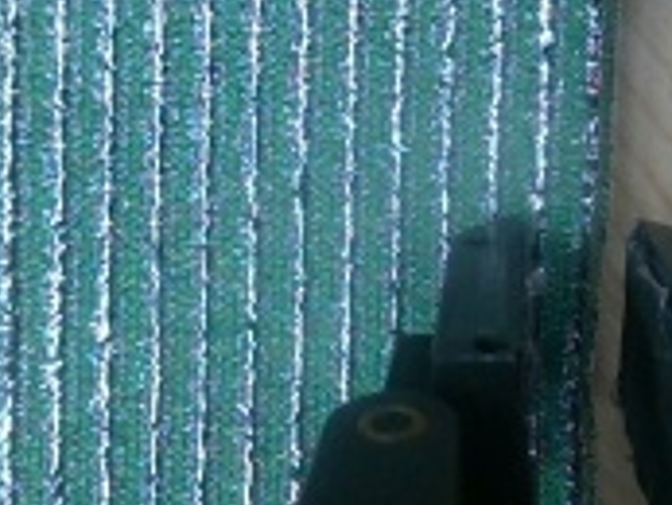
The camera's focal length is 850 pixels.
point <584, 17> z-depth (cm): 9
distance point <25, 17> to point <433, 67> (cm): 5
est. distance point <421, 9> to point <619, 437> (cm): 6
